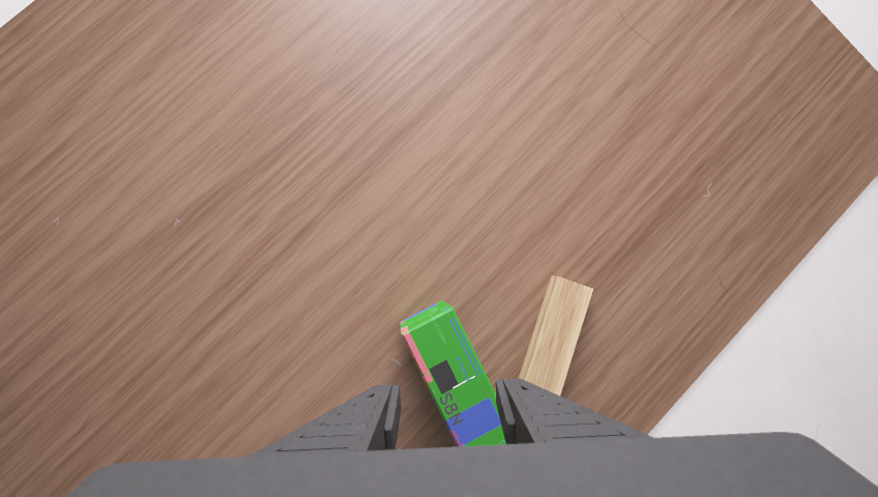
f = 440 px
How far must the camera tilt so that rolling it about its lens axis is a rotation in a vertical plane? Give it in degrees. 84
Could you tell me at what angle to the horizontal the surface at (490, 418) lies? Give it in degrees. 0
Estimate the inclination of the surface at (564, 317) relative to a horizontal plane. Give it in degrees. 0
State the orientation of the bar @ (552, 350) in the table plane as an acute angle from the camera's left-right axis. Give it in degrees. 71
